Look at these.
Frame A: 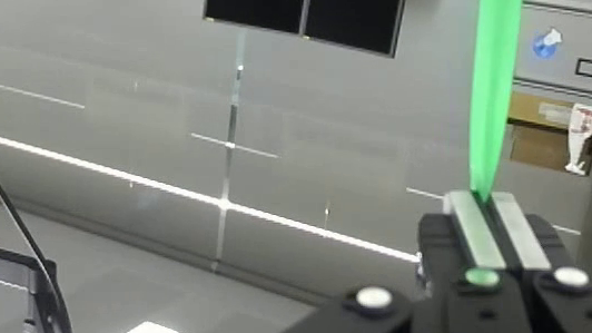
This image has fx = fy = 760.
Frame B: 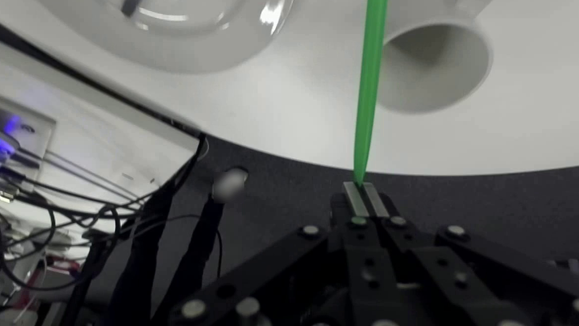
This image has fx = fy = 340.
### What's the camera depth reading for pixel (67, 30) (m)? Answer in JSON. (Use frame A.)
{"value_m": 4.31}

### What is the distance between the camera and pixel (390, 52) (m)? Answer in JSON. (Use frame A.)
{"value_m": 3.53}

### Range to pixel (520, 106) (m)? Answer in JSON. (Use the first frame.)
{"value_m": 3.05}

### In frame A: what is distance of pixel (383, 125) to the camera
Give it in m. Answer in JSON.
{"value_m": 3.75}

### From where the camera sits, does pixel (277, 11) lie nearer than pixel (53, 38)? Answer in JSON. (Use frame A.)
{"value": true}

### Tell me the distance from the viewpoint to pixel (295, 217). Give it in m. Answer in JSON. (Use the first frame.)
{"value_m": 4.05}

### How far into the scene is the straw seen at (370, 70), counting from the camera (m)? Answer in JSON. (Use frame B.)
{"value_m": 0.15}

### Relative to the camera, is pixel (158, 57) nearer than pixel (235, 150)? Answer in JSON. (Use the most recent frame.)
{"value": true}

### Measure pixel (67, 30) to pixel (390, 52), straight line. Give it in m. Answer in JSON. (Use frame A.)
{"value_m": 1.90}

